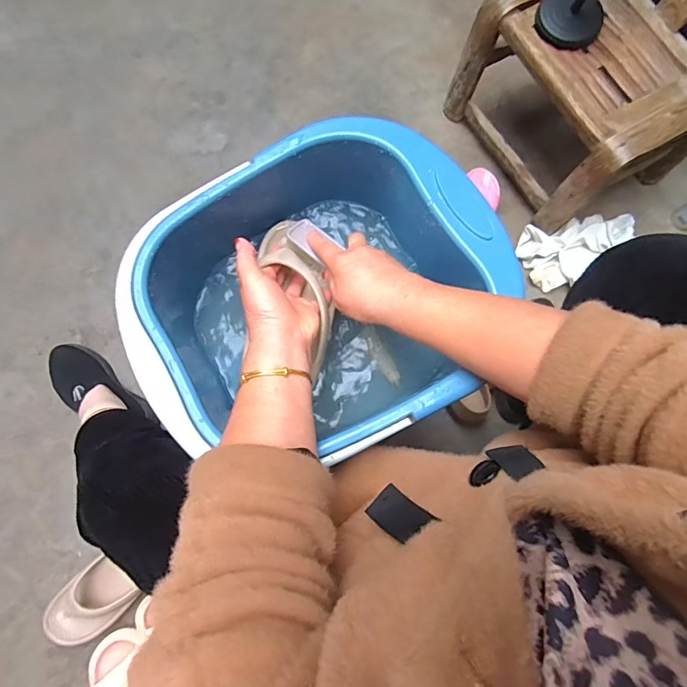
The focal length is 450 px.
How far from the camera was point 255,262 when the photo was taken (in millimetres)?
424

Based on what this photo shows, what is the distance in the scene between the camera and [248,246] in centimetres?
43.1

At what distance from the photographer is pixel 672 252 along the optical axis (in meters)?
0.448

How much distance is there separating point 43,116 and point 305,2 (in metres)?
0.698

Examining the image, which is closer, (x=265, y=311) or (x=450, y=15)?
(x=265, y=311)

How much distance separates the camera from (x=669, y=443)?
0.252 m

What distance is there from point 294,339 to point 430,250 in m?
0.201

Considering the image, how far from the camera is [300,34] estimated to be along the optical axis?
1.051 meters

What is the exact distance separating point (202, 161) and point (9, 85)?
550mm

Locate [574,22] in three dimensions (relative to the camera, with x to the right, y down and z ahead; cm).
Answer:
(39.3, -54.9, 75.2)

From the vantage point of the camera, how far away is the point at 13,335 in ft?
2.907

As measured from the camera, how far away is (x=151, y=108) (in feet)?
3.373

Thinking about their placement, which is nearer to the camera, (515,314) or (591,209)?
(515,314)

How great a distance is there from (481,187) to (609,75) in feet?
0.925

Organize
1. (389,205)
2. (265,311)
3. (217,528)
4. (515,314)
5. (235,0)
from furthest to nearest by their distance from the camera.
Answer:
(235,0) > (389,205) > (265,311) > (515,314) > (217,528)

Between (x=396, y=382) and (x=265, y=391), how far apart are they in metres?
0.243

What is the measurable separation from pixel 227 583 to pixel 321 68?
111.3 cm

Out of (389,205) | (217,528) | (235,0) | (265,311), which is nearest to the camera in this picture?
(217,528)

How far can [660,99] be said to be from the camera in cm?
74.1

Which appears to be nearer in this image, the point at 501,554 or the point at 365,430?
the point at 501,554

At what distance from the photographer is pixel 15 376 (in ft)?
2.821

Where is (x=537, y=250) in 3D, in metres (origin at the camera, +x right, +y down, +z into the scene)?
(0.401, -0.194, 0.923)

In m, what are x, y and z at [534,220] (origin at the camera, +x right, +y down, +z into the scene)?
(0.405, -0.262, 0.944)
